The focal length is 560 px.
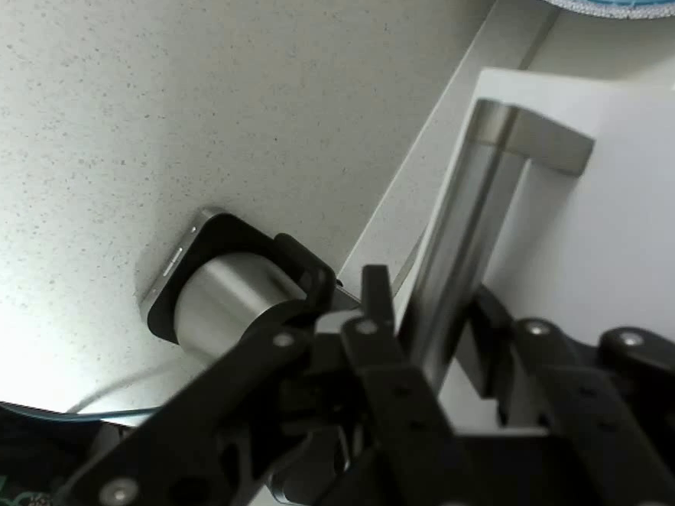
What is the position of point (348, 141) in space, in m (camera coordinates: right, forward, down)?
(0.016, 0.811, -0.162)

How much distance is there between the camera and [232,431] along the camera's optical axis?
0.327ft

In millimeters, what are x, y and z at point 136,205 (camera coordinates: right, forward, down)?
(-236, 649, -56)

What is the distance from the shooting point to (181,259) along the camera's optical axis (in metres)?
0.676

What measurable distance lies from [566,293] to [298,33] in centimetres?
62.7

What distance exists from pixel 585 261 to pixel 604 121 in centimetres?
3.8

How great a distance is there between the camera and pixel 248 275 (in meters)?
0.649

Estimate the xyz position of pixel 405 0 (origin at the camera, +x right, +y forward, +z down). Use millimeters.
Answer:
(94, 784, -352)

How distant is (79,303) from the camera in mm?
647

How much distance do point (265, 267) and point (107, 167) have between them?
210 millimetres

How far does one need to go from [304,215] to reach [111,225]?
273mm

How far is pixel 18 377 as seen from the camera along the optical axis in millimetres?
632

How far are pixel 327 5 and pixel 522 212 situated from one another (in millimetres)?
629

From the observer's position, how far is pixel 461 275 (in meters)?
0.147

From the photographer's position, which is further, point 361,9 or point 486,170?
point 361,9

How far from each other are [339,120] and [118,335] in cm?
41.1

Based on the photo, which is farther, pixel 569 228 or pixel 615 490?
pixel 569 228

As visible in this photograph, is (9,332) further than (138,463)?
Yes

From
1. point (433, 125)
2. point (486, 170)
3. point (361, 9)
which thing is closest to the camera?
point (486, 170)

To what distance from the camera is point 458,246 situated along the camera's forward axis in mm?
146

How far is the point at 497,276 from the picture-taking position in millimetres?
168

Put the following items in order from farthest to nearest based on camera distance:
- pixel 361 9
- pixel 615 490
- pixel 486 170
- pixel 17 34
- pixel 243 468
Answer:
pixel 361 9
pixel 17 34
pixel 486 170
pixel 243 468
pixel 615 490

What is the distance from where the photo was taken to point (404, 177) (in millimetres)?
885
